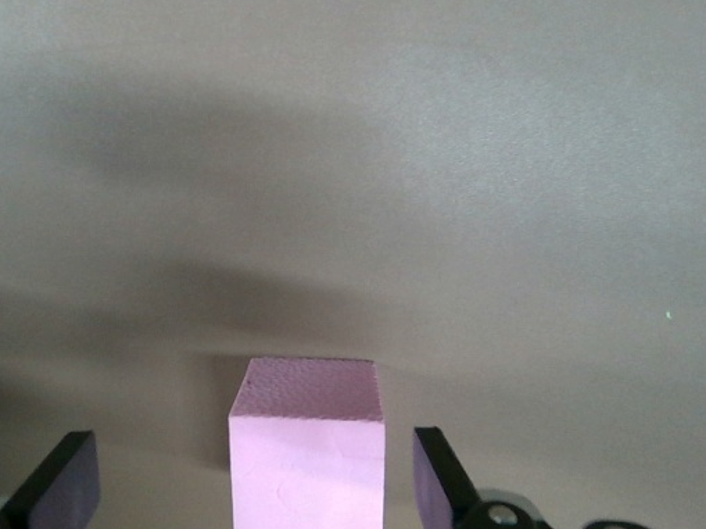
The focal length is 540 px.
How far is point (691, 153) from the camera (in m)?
0.227
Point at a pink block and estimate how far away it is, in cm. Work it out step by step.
Position in the image: (307, 472)
Opposite edges: (229, 459), (385, 463)
Span in pixels = sqrt((385 - 229)**2 + (463 - 459)**2) = 156 px
Physical span ~ 6.0 cm
Depth = focal length * physical span / span in pixels = 540 * 6.0 / 156 = 20.8 cm
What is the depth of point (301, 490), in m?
0.208
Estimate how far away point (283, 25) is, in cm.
22.9
